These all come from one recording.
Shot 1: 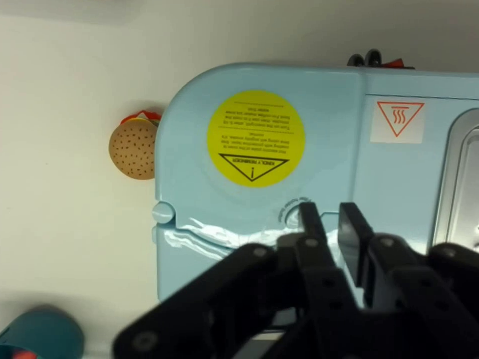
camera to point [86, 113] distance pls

approx. 45.5 cm

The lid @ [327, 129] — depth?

approx. 23.7 cm

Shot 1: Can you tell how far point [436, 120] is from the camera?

approx. 23.6 cm

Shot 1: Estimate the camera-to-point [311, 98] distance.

approx. 23.3 cm

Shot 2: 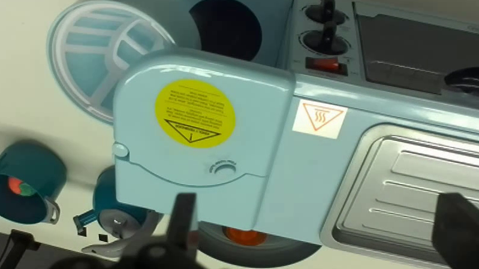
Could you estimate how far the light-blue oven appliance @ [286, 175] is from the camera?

approx. 37.7 cm

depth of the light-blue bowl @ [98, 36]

approx. 36.6 cm

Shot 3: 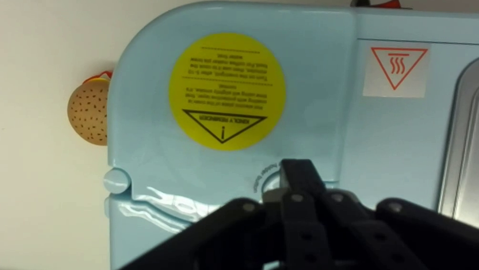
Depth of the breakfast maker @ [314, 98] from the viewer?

approx. 19.5 cm

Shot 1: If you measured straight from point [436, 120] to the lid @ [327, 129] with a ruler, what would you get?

approx. 7.3 cm

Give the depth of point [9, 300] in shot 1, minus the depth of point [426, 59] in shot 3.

33.6 cm

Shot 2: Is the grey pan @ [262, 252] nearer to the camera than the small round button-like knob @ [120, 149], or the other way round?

the small round button-like knob

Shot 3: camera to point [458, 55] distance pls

approx. 19.7 cm

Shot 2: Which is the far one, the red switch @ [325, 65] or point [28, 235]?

point [28, 235]

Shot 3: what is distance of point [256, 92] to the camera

approx. 19.3 cm

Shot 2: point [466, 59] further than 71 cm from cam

nope

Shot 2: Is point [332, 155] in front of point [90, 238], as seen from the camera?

yep

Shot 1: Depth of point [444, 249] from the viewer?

approx. 11.7 cm

